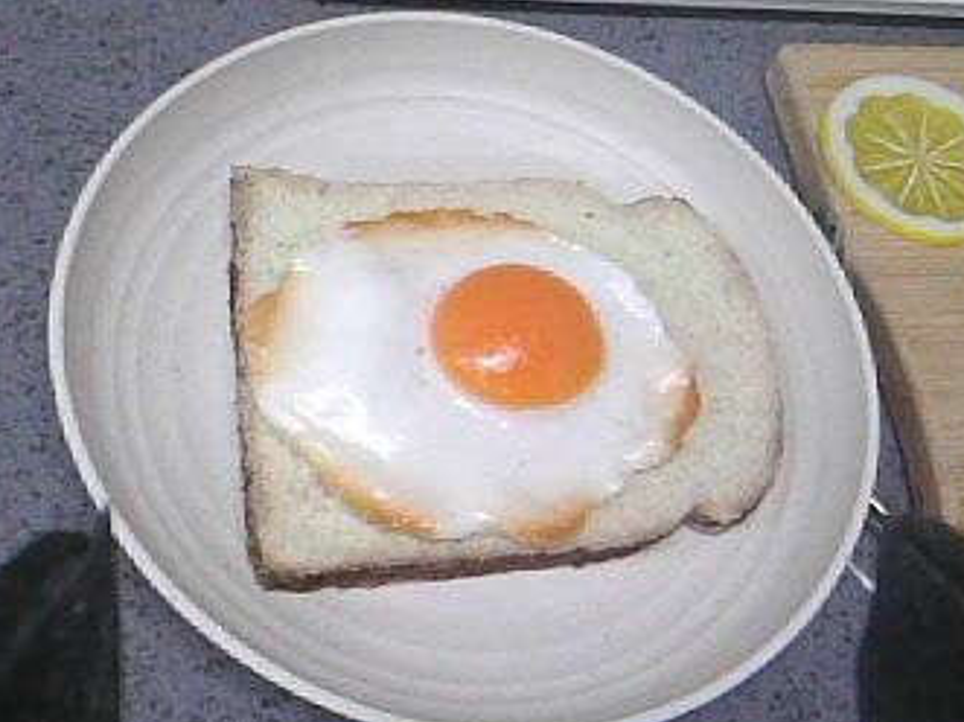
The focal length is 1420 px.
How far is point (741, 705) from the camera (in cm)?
32.6
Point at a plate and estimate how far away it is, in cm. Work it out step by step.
Position in the image: (525, 659)
Edge pixels: (69, 221), (854, 535)
Apparent size = √((854 − 69)² + (535 − 221)²) = 845 px
Real size ≈ 19.5 cm
Depth = focal length × real size ÷ apparent size = 1420 × 19.5 ÷ 845 = 32.8 cm
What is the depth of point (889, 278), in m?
0.389
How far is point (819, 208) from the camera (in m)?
0.404
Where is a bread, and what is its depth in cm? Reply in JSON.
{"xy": [313, 542], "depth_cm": 30.7}
